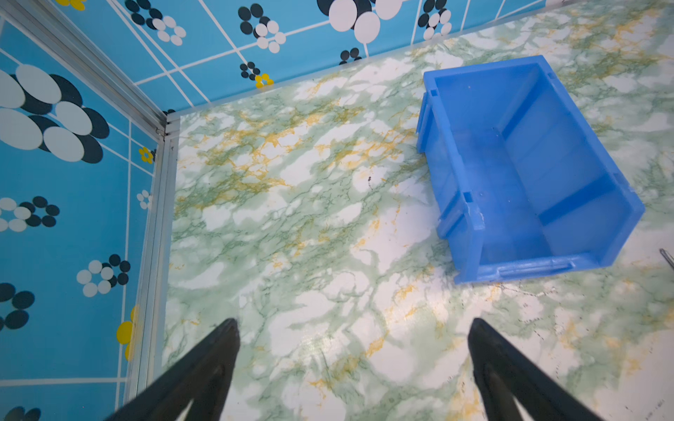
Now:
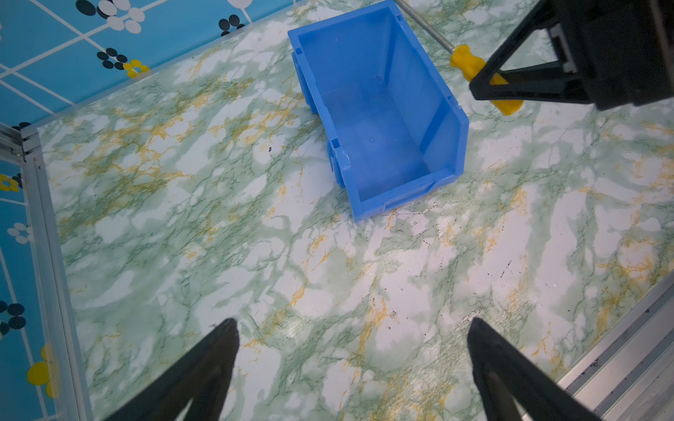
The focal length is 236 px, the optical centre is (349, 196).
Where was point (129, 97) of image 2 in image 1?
[254, 104]
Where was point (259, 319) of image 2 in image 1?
[331, 358]
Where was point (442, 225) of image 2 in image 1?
[561, 319]
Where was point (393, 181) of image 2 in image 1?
[503, 247]
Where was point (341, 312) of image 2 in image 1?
[422, 385]
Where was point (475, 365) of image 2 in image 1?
on the gripper
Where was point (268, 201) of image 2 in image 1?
[359, 232]
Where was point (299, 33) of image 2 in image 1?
[437, 75]
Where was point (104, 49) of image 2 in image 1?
[246, 62]
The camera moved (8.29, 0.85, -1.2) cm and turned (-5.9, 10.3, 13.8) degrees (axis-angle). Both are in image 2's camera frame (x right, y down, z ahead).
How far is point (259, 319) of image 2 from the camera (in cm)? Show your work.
Same point in image 1: (331, 358)
Lens distortion: small, but non-square pixels can throw off triangulation
Estimated depth ≈ 30.6 cm
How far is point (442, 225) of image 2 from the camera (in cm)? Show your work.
Same point in image 1: (561, 319)
Lens distortion: small
Corrected for the turn = (561, 319) rotated by (5.9, -10.3, -13.8) degrees = (505, 236)
Parallax in x = 505 - 442 = 63 px
Pixels from centre = 505 - 349 = 156 px
Depth = (focal length · move right - pixels from centre · move ahead) / parallax = (236 · 8.29 - 156 · (-1.2)) / 63 = (1956.44 - (-187.2)) / 63 = 2143.64 / 63 = 34.0 cm
